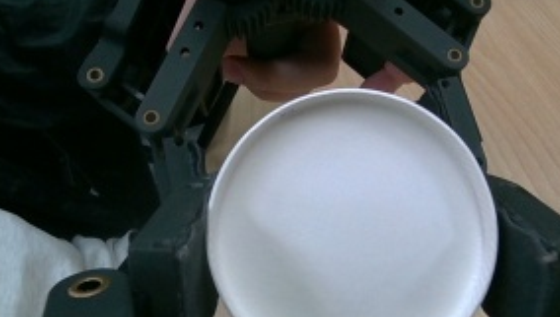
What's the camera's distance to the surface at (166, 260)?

About 6.8 cm.

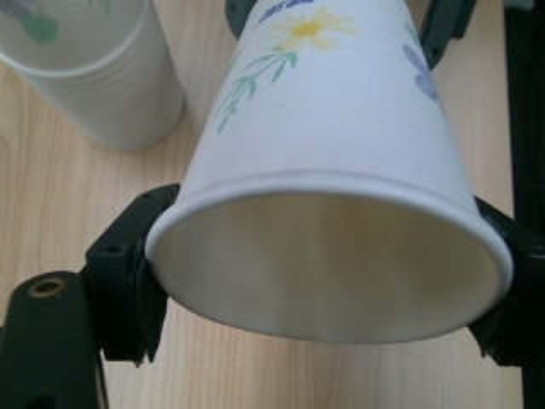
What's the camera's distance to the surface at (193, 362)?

About 22.1 cm.

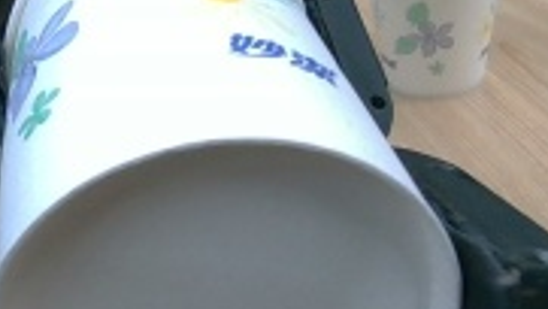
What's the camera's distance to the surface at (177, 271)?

About 6.9 cm.

